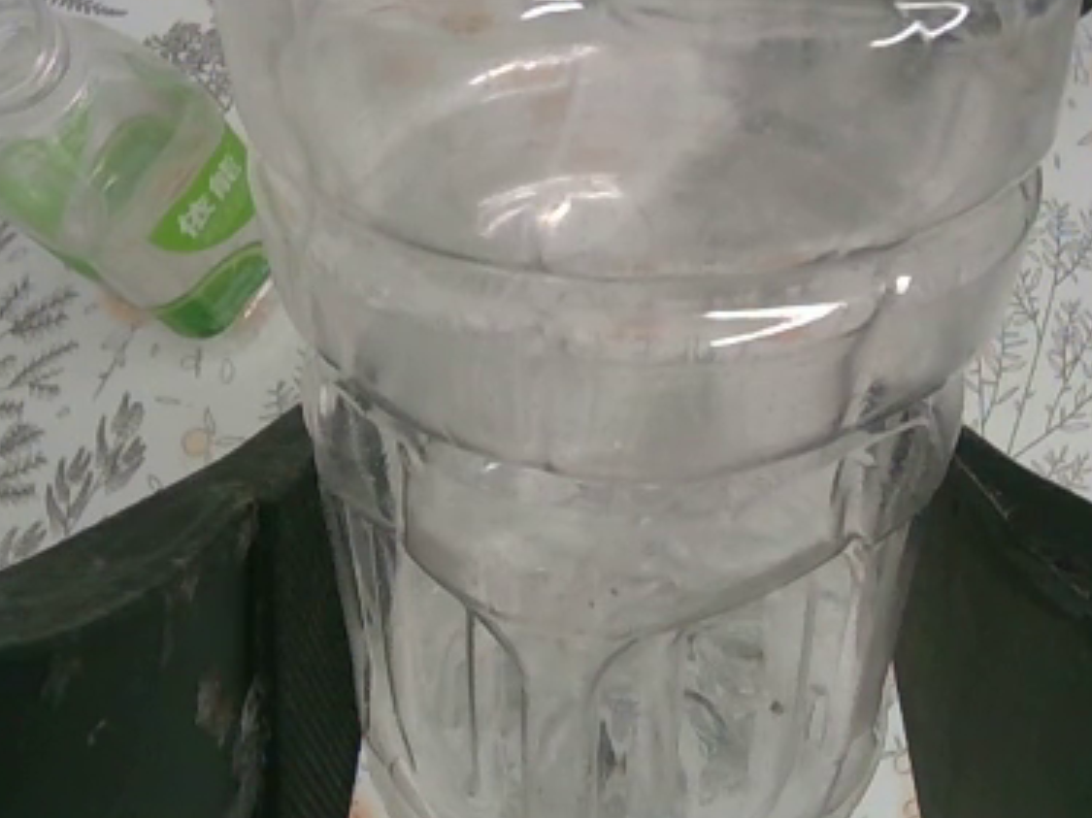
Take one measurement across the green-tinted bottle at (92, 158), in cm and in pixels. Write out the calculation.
Actual size ≈ 5.8 cm
Opposite edges: (35, 239), (162, 62)
Apparent size = sqrt((162 - 35)^2 + (239 - 62)^2) = 218 px
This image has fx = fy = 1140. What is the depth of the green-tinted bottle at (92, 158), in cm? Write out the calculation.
Depth = focal length * actual size / apparent size = 1140 * 5.8 / 218 = 30.3 cm
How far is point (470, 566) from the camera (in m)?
0.097
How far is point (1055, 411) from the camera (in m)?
0.381
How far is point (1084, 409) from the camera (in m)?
0.381
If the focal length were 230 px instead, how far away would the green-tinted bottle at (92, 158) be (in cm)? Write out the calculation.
Depth = focal length * actual size / apparent size = 230 * 5.8 / 218 = 6.1 cm
